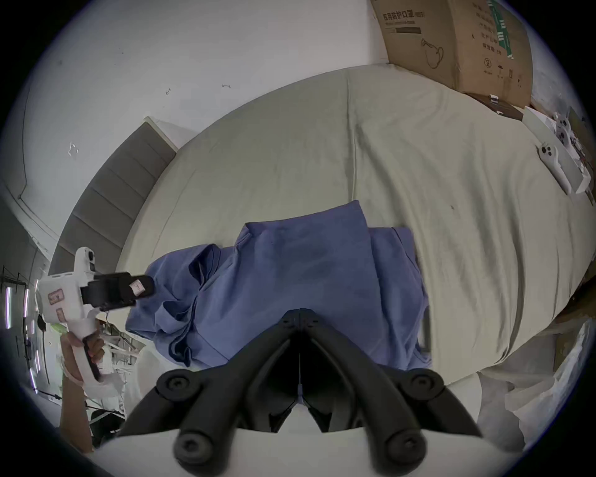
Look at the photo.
Q1. What depth does the camera see the shirt @ [306, 265] at?
A1. 173 millimetres.

Q2. Is point [304, 136] more distant from the camera than 400 millimetres? Reply YES or NO.
A2. NO.

Q3. whether point [243, 316] is farther from the viewer than point [328, 221]
Reply YES or NO.
A3. NO.

Q4. How far away does point [438, 173] sit from the point where this was shot?
A4. Maybe 174 millimetres.

Q5. Tell me how far it is between point [397, 171] and point [243, 316].
A5. Close to 254 millimetres.

Q6. Does point [397, 171] or point [240, 148] sit farther from the camera?
A6. Point [240, 148] is the farther one.

